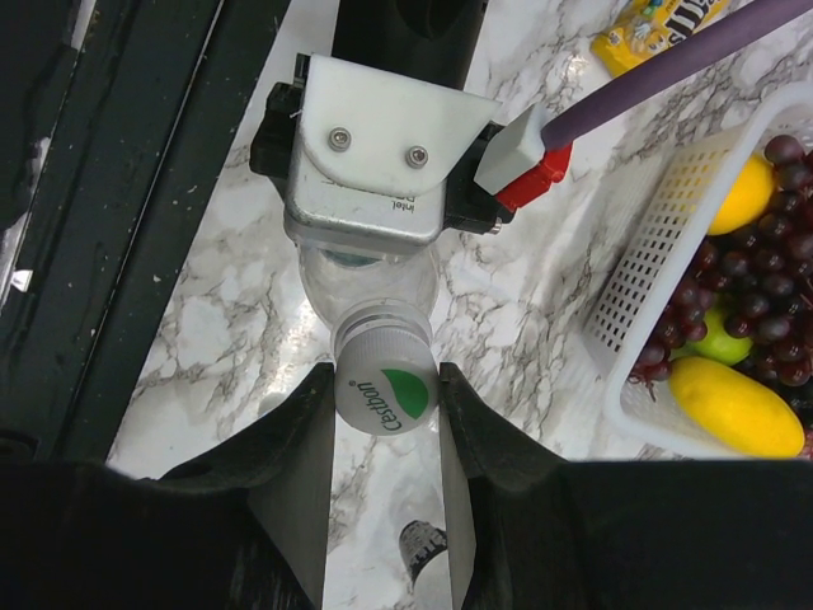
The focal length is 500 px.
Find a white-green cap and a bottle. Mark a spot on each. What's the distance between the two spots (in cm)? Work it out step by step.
White-green cap: at (388, 380), depth: about 14.6 cm
Bottle: at (374, 301), depth: about 15.6 cm
Offset across the image: about 2.4 cm
Depth offset = 15.6 - 14.6 = 1.0 cm
Distance = sqrt(offset across the image^2 + depth offset^2) = sqrt(2.4^2 + 1.0^2) = 2.6 cm
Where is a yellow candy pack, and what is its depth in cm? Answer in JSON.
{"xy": [651, 26], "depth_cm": 36.1}
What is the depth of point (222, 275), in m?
0.368
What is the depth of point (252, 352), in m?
0.391
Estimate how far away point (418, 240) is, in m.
0.132
